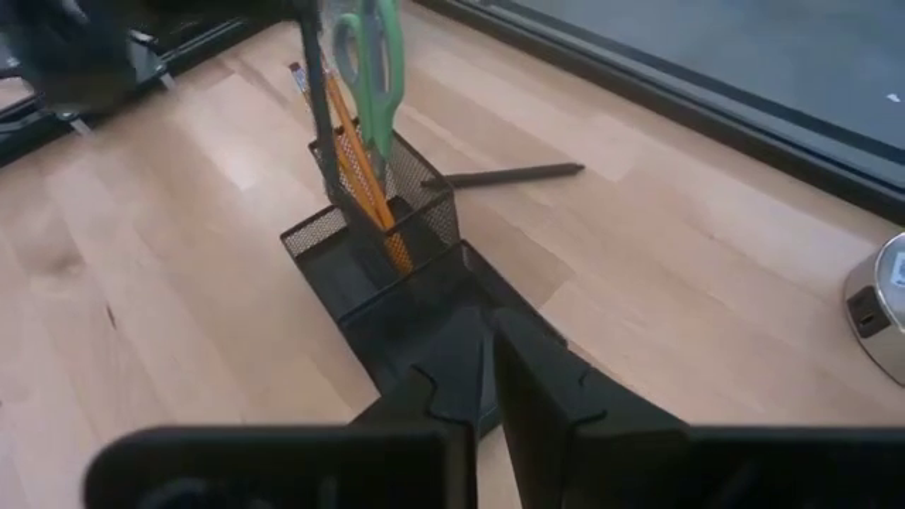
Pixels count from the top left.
Question: What move do the gripper fingers need, in their own frame, to reach the green scissors seen at <371, 64>, in millimeters? A rough figure will do.
Answer: The hand-frame displacement from the fingertips to the green scissors seen at <371, 64> is 65 mm left, 67 mm up and 236 mm forward.

